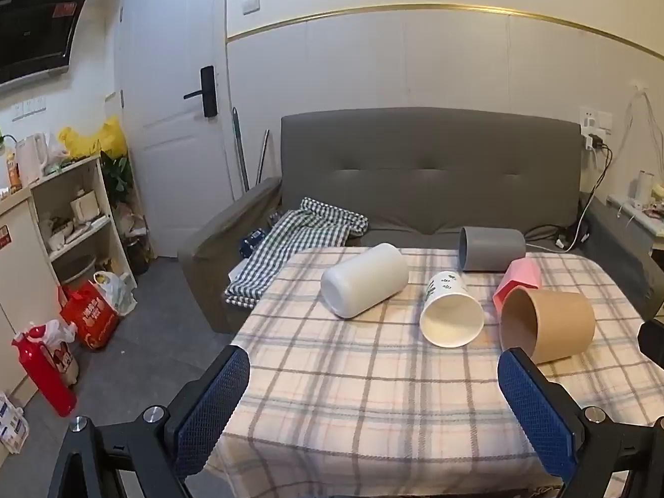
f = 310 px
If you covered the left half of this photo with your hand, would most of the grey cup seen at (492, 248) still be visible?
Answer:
yes
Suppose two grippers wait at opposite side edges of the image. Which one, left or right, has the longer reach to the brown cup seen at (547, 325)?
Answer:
left
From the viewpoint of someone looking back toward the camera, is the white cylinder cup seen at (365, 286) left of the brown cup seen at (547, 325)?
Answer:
no
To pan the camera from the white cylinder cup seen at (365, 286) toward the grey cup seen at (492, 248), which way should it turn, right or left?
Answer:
right
